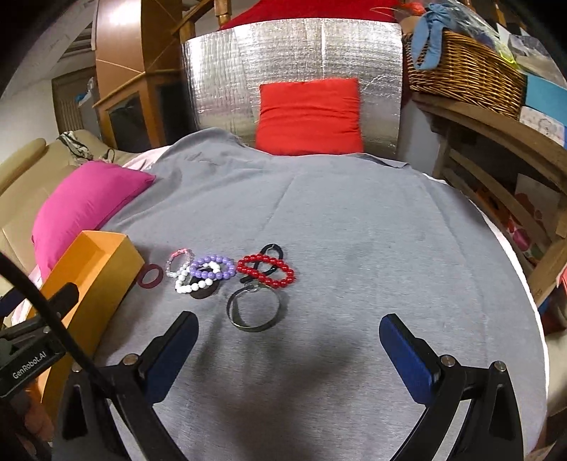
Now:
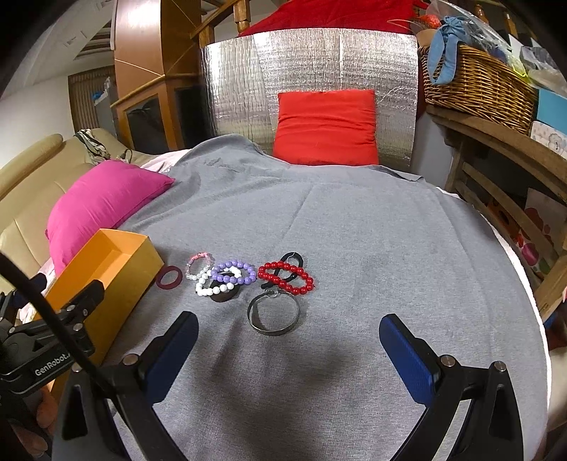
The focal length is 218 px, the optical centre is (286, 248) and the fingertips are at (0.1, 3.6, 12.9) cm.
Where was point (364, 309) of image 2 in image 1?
[348, 300]
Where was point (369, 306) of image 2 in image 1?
[354, 297]
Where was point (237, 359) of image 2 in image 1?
[217, 357]
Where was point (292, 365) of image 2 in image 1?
[274, 361]
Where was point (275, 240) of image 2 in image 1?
[254, 233]
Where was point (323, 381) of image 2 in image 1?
[306, 378]
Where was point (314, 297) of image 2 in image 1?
[295, 289]
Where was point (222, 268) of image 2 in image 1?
[201, 263]
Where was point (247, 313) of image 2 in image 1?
[226, 309]
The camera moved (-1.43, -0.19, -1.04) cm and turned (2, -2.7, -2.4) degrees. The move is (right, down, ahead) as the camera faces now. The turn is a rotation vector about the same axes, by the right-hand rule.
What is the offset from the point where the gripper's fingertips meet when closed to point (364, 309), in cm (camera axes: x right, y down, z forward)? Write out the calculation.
Match in image 1: (348, 300)
Lens distortion: small
With the camera's turn undone = (348, 300) rotated by (-2, 2.7, 2.4) degrees = (357, 312)
Shift in x = 357 - 364 = -7 px, too small to triangulate
Depth by eye ≈ 24.6 cm
Right of the camera ≈ 9.4 cm
Down from the camera ≈ 7.4 cm
From the fingertips = (right, down, depth) - fingertips = (9.4, 7.4, 24.6) - (0.1, 3.6, 12.9) = (9.3, 3.8, 11.7) cm
Is that point where the fingertips would close? no
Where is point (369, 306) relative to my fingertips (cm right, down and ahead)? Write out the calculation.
Match in image 1: (354, 297)
Lens distortion: small
With the camera's turn undone = (354, 297) rotated by (-2, 2.7, 2.4) degrees = (364, 309)
Shift in x = 364 - 369 = -5 px, too small to triangulate
Depth by eye ≈ 24.8 cm
Right of the camera ≈ 10.2 cm
Down from the camera ≈ 7.1 cm
From the fingertips = (right, down, depth) - fingertips = (10.2, 7.1, 24.8) - (0.1, 3.6, 12.9) = (10.1, 3.5, 11.9) cm
Is that point where the fingertips would close? no
